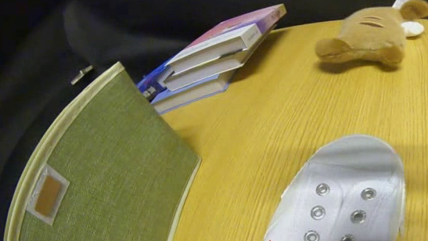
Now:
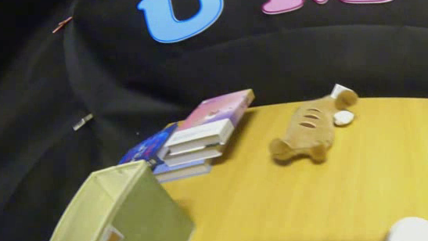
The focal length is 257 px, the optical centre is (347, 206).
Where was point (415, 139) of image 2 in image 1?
out of view
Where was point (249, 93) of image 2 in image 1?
[280, 7]
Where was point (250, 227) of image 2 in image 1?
[289, 156]
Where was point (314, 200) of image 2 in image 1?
[395, 116]
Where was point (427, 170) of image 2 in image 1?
out of view
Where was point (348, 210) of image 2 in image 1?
out of view
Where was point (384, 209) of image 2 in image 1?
out of view
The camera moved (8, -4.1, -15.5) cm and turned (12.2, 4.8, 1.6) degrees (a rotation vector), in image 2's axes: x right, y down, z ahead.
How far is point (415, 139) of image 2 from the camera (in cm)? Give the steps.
Match in image 1: out of view, so can't triangulate
Depth by eye ≈ 51.7 cm
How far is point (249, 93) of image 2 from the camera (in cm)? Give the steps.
Match in image 1: (280, 7)
Lens distortion: too large to triangulate
Depth by eye ≈ 60.4 cm
